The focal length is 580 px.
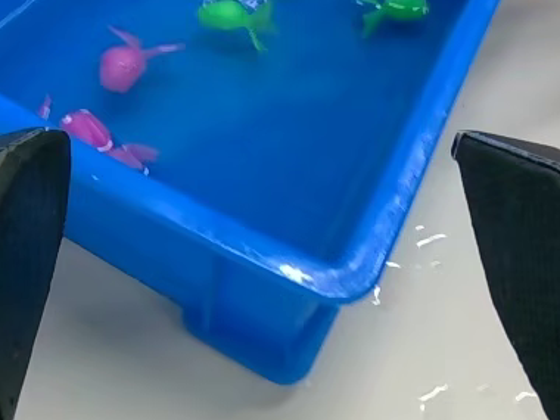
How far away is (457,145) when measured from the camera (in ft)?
0.349

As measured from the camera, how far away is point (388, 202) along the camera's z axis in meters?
0.153

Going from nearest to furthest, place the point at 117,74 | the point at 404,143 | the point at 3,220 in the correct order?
the point at 3,220
the point at 404,143
the point at 117,74

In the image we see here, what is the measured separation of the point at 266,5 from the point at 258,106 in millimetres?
57

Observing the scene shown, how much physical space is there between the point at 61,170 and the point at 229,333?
0.112 meters

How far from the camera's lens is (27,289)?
0.245 ft

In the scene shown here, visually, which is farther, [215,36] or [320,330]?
[215,36]

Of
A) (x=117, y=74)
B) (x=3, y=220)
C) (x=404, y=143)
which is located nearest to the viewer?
(x=3, y=220)

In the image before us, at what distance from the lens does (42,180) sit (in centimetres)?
8.0

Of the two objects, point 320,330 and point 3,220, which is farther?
point 320,330

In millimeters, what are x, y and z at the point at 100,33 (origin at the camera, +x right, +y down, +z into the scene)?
(-80, -80, 251)

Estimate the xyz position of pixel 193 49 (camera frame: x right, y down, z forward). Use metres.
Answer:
(-0.039, -0.072, 0.254)

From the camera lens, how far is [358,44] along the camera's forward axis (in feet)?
0.885

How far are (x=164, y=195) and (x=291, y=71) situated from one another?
132mm

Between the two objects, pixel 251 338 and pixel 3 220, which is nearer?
pixel 3 220

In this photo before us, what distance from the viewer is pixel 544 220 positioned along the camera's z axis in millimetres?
79

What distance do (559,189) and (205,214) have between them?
0.281 ft

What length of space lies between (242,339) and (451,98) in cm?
10.1

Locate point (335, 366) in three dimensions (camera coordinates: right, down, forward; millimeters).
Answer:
(19, 54, 207)

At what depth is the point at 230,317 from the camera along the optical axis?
183mm

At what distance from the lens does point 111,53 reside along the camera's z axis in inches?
9.12

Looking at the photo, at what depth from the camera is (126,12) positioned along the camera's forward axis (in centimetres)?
25.9

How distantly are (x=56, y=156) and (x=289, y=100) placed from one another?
16.8cm
